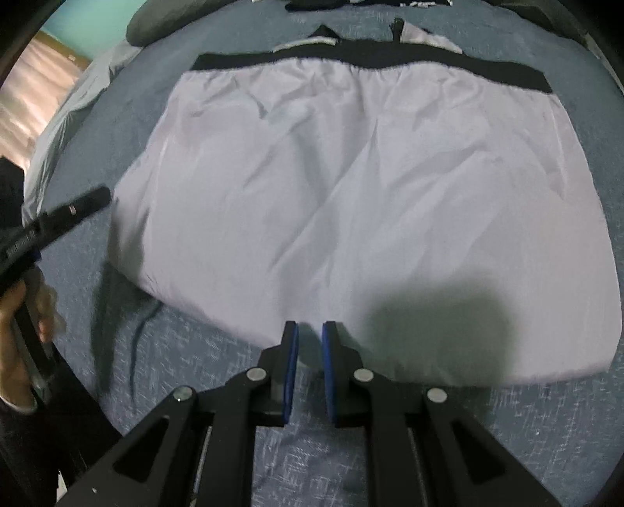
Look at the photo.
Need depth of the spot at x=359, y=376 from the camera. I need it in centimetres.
7.7 cm
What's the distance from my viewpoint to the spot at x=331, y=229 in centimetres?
13.9 cm
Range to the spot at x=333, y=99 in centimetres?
15.4 cm
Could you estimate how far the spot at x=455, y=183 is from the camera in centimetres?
11.7 cm
